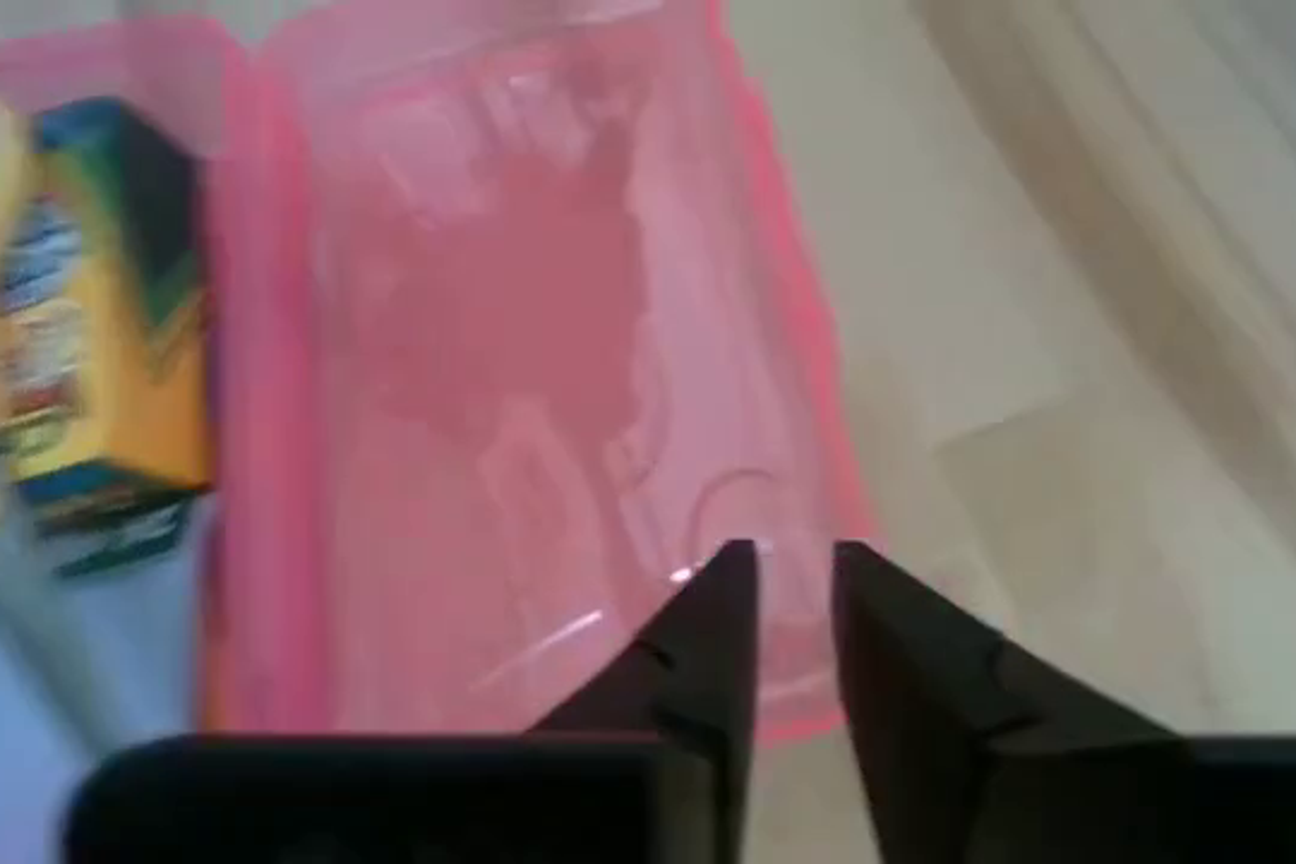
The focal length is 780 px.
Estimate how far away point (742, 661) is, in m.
0.071
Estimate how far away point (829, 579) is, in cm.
19.6
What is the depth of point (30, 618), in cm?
18.7
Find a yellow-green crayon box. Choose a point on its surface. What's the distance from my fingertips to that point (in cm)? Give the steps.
Where the fingertips would meet: pixel (806, 570), depth ≈ 10.9 cm
Yellow-green crayon box: pixel (99, 313), depth ≈ 17.9 cm
Ahead = object depth − fingertip depth = 17.9 − 10.9 = 7.0 cm
Right of the fingertips ≈ -15.8 cm
Down from the fingertips ≈ -4.8 cm
Total distance = √(ahead² + right² + down²) = √(7.0² + (-15.8)² + (-4.8)²) = 17.9 cm
